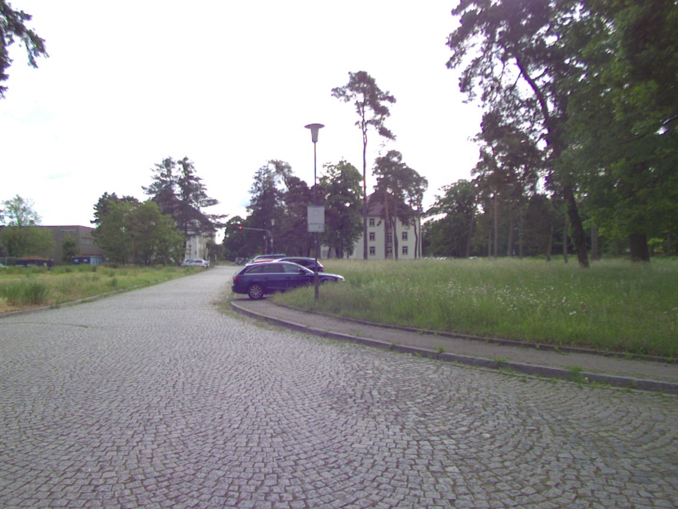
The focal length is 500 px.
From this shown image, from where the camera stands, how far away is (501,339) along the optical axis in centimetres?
941

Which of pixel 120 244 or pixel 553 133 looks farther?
pixel 120 244

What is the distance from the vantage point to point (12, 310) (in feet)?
49.3

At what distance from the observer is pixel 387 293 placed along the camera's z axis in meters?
13.5

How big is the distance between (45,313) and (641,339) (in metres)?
16.2

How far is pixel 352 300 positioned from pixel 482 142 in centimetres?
6340

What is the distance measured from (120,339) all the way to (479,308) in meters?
7.71

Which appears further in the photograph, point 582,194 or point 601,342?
point 582,194

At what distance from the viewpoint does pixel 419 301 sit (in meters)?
12.3

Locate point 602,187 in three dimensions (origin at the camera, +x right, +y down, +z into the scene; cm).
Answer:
(1696, -426, 3524)

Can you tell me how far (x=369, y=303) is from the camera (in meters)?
12.9

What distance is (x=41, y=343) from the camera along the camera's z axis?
912 cm

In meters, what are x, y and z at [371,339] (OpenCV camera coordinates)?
(0.62, 1.63, 10.13)

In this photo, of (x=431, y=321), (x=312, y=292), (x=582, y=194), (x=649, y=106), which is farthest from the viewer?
(x=582, y=194)

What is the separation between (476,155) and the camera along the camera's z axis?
7331 centimetres

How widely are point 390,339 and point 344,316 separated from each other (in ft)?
8.69

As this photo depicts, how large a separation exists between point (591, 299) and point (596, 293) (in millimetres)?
354

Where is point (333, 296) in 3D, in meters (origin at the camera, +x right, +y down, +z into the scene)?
(-0.18, 1.17, 14.62)

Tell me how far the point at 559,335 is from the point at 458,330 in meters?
1.81

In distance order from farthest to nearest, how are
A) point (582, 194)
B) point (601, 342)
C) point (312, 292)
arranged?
point (582, 194), point (312, 292), point (601, 342)

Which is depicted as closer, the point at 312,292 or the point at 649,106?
the point at 649,106

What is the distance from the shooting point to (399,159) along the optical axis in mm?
81463

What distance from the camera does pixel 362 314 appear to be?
1260 centimetres
